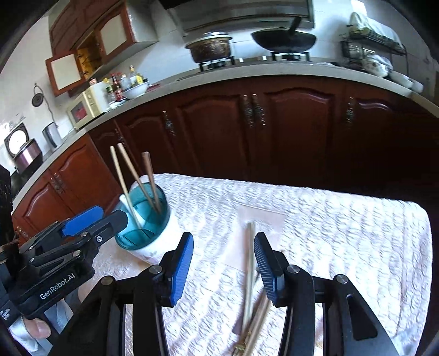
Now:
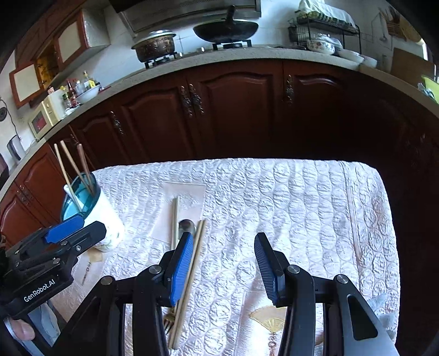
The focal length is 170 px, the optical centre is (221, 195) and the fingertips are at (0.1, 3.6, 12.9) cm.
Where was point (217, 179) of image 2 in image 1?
[298, 209]
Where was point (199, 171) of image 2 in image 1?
[280, 198]
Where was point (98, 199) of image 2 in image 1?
[169, 220]
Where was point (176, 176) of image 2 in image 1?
[253, 200]
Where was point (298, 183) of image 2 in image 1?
[368, 222]
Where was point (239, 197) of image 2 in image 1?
[317, 231]
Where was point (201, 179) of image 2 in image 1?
[281, 207]
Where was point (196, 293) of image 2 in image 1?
[270, 323]
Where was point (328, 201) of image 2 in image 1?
[388, 241]
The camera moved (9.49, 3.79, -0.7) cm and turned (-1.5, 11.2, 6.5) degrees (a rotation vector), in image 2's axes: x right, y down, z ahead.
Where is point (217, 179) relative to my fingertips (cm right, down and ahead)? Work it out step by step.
Same point in image 1: (298, 209)
Lens distortion: too large to triangulate
Depth ≈ 32.9 cm
Right of the camera = (x - centre x) × depth / focal length = (217 - 221) × 32.9 / 170 = -0.8 cm
Down from the camera = (y - centre y) × depth / focal length = (179 - 195) × 32.9 / 170 = -3.1 cm
Offset = (right, down, depth) - fingertips = (-0.8, -3.1, 32.9) - (0.1, 3.6, 12.9) = (-0.9, -6.7, 20.0) cm
Between the fingers? no
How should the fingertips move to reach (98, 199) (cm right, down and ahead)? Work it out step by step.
Same point in image 1: (169, 220)
Lens distortion: too large to triangulate
Depth ≈ 24.6 cm
Right of the camera ≈ -22.1 cm
Down from the camera ≈ 0.7 cm
Offset = (right, down, depth) - fingertips = (-22.1, 0.7, 24.6) - (0.1, 3.6, 12.9) = (-22.2, -2.9, 11.7) cm
Between the fingers? no
